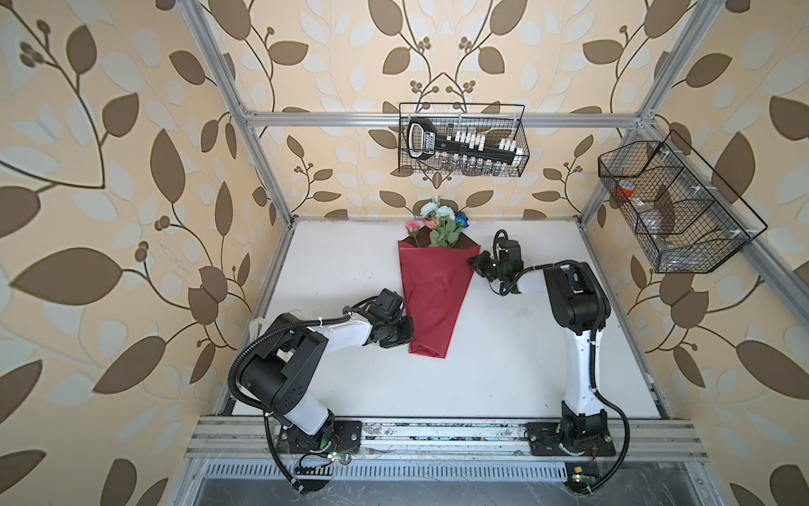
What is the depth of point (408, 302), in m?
0.97
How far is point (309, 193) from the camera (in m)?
1.18
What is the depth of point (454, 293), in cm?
100.4
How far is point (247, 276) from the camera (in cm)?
100.4
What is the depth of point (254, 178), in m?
1.07
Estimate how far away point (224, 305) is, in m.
0.89
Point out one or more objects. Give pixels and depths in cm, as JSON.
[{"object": "black tool in basket", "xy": [424, 141], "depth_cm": 87.7}]
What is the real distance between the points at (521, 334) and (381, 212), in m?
0.68
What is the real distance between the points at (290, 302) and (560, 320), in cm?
80.2
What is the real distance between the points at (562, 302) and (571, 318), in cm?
3.2
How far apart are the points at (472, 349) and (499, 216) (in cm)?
58.6
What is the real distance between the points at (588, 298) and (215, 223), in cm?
93.0
